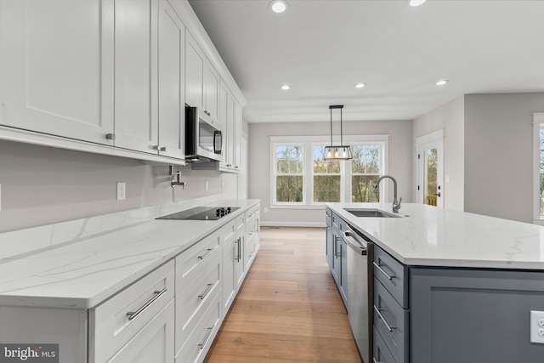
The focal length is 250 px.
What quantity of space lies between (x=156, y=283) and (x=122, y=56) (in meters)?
1.14

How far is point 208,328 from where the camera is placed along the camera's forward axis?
1.64 m

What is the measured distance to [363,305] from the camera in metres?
1.54

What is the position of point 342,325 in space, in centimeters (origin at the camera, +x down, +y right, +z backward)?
(123, 61, -209)

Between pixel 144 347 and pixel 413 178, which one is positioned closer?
pixel 144 347

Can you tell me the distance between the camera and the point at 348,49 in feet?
9.24

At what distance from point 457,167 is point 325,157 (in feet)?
7.85

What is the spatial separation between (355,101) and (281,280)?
355 cm

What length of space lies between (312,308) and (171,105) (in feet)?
7.15

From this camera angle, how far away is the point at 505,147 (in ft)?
13.9

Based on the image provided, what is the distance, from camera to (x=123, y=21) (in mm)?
1271

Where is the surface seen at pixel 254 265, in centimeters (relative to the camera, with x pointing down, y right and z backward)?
(120, -25, -348)

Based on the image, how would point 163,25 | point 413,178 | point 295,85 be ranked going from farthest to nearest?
point 413,178 → point 295,85 → point 163,25

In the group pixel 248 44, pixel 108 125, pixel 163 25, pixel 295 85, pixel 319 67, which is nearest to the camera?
pixel 108 125

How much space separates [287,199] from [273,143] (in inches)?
59.8

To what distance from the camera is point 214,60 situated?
2607 mm

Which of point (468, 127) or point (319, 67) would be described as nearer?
point (319, 67)

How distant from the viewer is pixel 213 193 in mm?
3637

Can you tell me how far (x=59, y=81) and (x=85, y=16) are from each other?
1.12ft

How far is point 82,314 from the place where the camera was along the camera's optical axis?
69cm

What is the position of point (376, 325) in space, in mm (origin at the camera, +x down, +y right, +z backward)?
(812, 589, -1386)

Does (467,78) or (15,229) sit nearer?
(15,229)

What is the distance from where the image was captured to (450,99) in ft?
15.0
